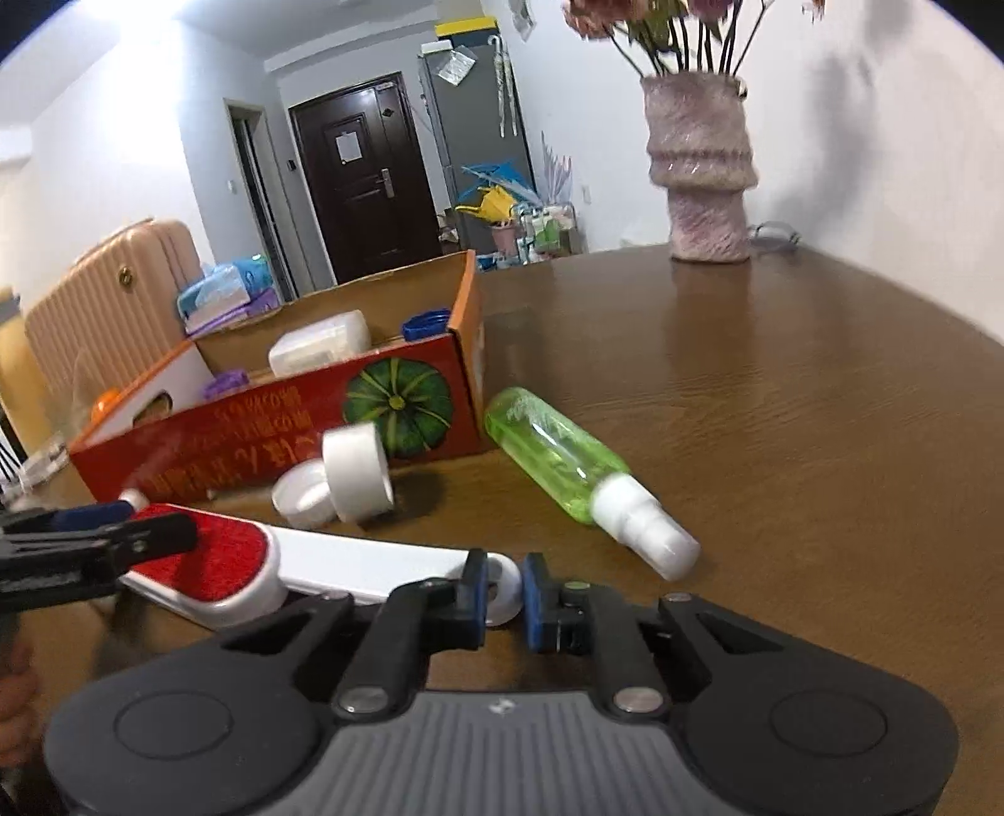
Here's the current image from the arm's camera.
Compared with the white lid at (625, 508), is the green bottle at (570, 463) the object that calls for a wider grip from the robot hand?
yes
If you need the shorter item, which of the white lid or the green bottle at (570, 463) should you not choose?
the green bottle
